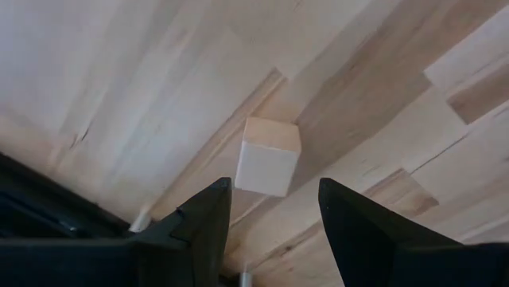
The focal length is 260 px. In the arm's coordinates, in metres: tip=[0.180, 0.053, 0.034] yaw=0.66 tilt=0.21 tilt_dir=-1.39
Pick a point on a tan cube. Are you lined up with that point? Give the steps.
Tan cube: pixel (271, 139)
Where the gripper would land: (280, 162)
Error right in the image ~ -0.005 m
Error up in the image ~ 0.009 m
Image right, in the arm's axes = (cos(yaw), sin(yaw)) = (cos(0.66), sin(0.66)) = (0.790, 0.613)
Image up, in the arm's axes = (-sin(yaw), cos(yaw)) = (-0.613, 0.790)
Move = error right * image right + error up * image up = -0.005 * (0.790, 0.613) + 0.009 * (-0.613, 0.790) = (-0.009, 0.004) m
Goal = tip + move = (0.180, 0.053) + (-0.009, 0.004) = (0.171, 0.057) m
Length of the move = sqrt((-0.009)**2 + 0.004**2) = 0.010 m
Lined up (within 0.02 m)? 0.010 < 0.02, so yes
